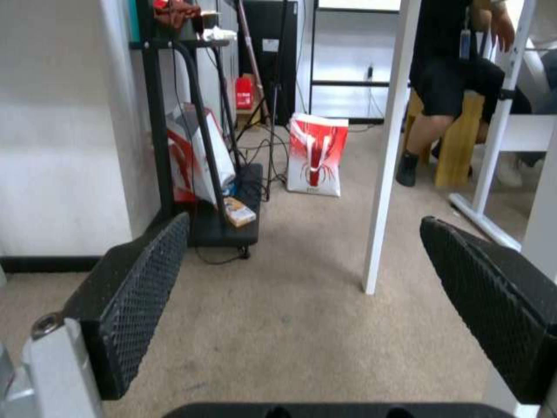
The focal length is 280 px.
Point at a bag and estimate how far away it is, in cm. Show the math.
Location: (318, 138)
Endpoints: (289, 151), (340, 157)
Span in pixels = √((340 - 289)² + (157 - 151)²) = 51 px
Physical span ≈ 26.8 cm
Depth = focal length · physical span / span in pixels = 280 · 26.8 / 51 = 147.1 cm
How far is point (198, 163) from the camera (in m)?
1.039
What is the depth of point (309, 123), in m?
1.449
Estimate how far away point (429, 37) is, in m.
1.526
